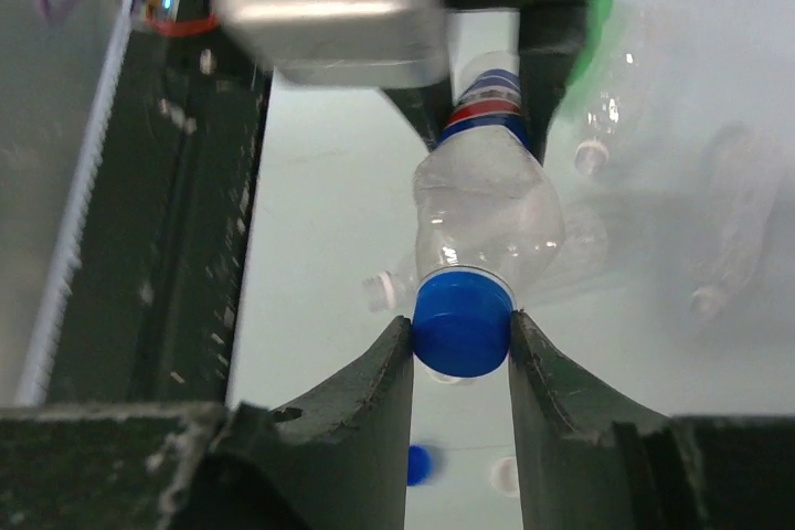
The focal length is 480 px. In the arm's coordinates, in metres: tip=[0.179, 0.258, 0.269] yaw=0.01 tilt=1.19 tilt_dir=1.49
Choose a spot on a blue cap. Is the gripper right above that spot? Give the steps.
Blue cap: at (464, 308)
Spot straight below the gripper: (461, 322)
Error right in the picture ≈ -0.002 m
Error up in the picture ≈ 0.001 m
Picture right, in the arm's axes = (cos(yaw), sin(yaw)) = (cos(0.01), sin(0.01)) = (1.000, 0.010)
Picture up, in the arm's axes = (-sin(yaw), cos(yaw)) = (-0.010, 1.000)
Move = error right × picture right + error up × picture up = -0.002 × (1.000, 0.010) + 0.001 × (-0.010, 1.000) = (-0.002, 0.001) m
Target = tip + move = (0.179, 0.258) + (-0.002, 0.001) = (0.177, 0.259) m
Length of the move = √((-0.002)² + 0.001²) = 0.002 m
Lined up (within 0.02 m)? 0.002 < 0.02, so yes
